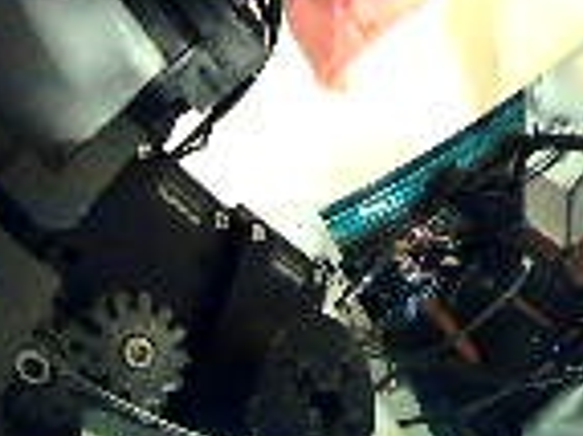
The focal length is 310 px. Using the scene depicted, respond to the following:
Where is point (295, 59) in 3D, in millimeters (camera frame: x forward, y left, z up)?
(203, -1, 111)

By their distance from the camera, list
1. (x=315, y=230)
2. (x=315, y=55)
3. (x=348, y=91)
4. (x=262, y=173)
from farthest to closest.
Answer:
(x=315, y=230), (x=262, y=173), (x=348, y=91), (x=315, y=55)

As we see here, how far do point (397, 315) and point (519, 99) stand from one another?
1.549ft

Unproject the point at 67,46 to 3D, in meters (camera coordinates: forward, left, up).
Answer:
(0.168, 0.160, 0.093)

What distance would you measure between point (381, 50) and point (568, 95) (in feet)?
0.973

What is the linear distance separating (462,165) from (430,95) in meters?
0.175

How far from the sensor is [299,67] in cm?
20.8

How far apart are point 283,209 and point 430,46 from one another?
193mm

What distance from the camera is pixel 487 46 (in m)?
0.232

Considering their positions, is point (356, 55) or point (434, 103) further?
point (434, 103)

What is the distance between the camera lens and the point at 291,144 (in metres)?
0.248

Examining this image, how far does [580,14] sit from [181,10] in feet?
1.565

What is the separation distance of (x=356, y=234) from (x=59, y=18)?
0.373 meters

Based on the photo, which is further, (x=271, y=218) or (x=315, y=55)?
(x=271, y=218)

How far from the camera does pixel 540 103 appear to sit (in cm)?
33.8

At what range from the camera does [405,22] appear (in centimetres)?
20.0

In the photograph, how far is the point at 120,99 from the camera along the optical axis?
0.651ft

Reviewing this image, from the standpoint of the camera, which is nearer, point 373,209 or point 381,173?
point 381,173

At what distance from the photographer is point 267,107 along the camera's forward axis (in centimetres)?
22.4

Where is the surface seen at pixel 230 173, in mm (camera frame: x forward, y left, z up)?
(253, 48, 33)

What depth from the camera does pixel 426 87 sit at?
243 mm

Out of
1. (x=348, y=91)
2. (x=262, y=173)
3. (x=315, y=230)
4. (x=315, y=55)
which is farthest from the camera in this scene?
(x=315, y=230)

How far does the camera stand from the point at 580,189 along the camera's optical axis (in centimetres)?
86.2
